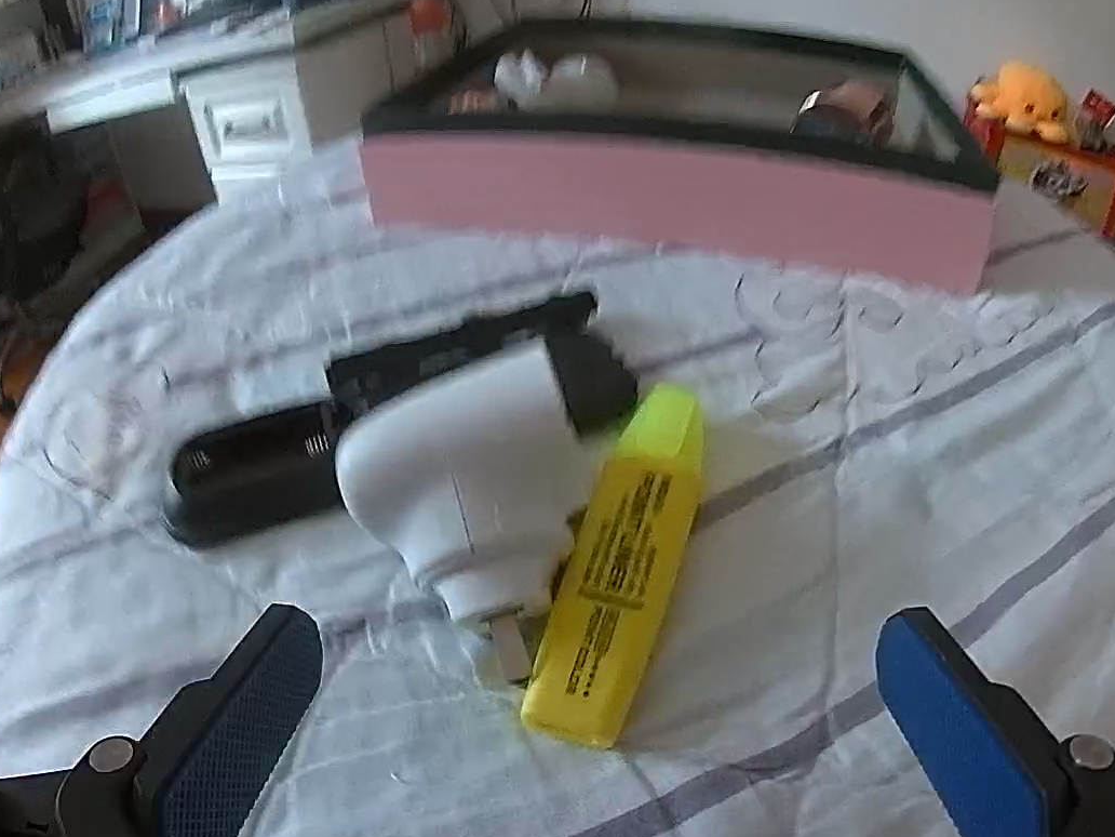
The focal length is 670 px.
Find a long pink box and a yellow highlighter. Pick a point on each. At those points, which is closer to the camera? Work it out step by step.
Long pink box: at (790, 208), depth: about 24.9 cm
Yellow highlighter: at (609, 608), depth: about 14.2 cm
Comparison: 14.2 < 24.9
Closer: yellow highlighter
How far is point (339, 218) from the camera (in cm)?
30.8
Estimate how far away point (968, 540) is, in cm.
16.0
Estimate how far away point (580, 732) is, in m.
0.124
